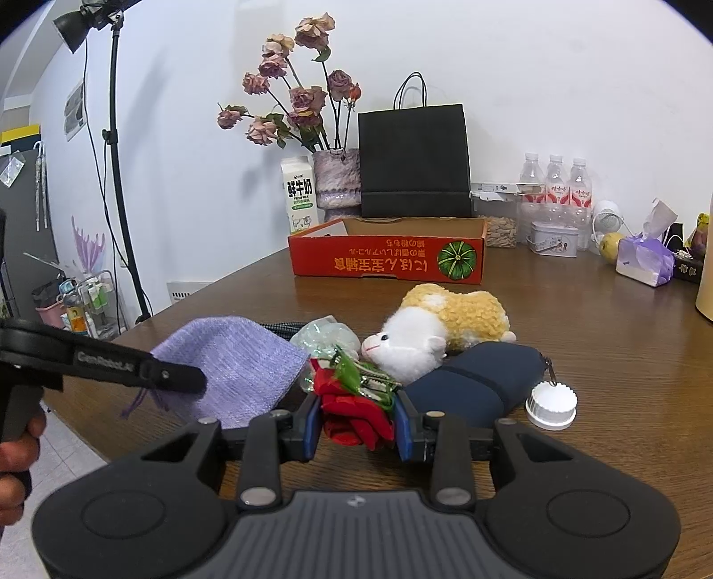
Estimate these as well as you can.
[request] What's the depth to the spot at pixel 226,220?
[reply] Approx. 105.9 centimetres
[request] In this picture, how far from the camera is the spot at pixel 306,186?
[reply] Approx. 75.1 centimetres
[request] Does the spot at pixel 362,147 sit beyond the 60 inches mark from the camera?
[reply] No
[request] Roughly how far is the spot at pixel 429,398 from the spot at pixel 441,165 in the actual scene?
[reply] Approx. 61.2 centimetres
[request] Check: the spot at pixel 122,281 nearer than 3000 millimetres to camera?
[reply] Yes
